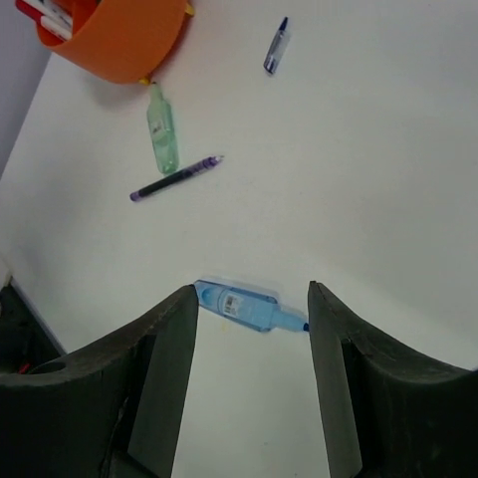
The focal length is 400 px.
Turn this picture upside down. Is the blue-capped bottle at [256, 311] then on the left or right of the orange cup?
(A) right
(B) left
(B) left
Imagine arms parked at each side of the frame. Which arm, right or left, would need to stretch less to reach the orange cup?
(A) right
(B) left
(B) left
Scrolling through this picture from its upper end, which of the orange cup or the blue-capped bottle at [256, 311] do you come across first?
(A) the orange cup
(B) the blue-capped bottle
(A) the orange cup
